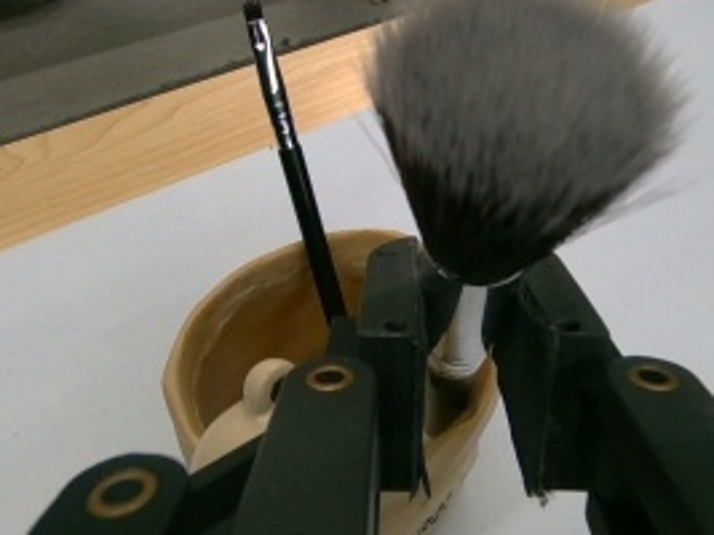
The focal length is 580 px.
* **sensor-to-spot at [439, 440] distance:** 4.2 in.
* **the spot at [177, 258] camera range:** 9.7 in.
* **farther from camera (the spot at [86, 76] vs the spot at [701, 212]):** The spot at [86, 76].
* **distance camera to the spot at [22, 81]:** 52.7 in.
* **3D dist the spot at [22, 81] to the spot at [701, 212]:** 57.4 in.
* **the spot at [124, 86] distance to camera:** 52.4 in.
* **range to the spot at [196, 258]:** 9.8 in.
